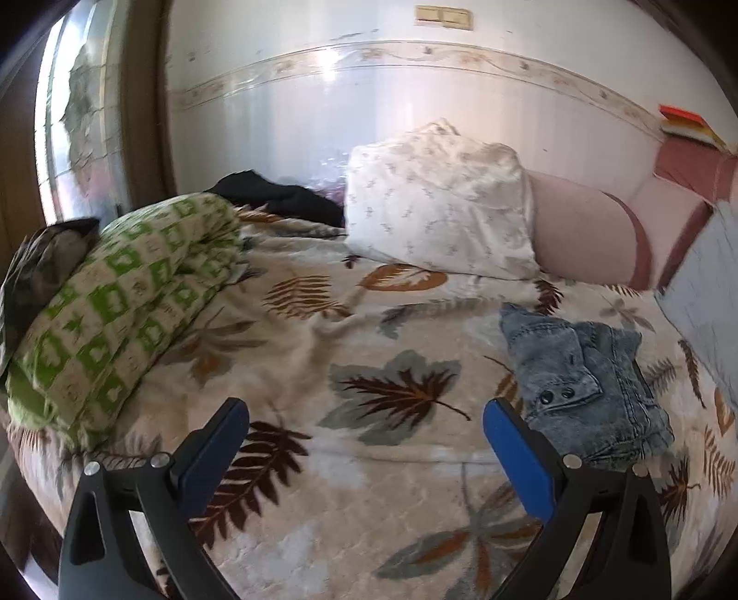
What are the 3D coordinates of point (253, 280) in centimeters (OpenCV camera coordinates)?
(-19.3, -6.5, 46.5)

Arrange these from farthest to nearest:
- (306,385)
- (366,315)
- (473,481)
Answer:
(366,315) → (306,385) → (473,481)

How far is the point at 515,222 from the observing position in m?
0.480

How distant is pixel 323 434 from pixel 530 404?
0.658ft

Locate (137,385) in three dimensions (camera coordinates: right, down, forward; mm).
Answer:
(-261, 78, 243)

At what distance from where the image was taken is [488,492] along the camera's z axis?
0.616 feet

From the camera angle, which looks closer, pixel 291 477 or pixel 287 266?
pixel 291 477

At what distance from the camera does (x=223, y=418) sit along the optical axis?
8.6cm

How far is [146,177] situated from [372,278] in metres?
0.992

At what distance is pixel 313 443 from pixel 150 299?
9.82 inches

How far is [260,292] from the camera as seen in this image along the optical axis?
43.4cm

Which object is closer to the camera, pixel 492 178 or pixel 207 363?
pixel 207 363

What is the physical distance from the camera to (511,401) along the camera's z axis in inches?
10.67

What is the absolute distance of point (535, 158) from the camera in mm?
650

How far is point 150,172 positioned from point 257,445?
1.113 metres

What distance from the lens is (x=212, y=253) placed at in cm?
42.4

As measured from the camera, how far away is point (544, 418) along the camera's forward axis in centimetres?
20.9

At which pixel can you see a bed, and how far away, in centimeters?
[369, 484], 20.0 centimeters
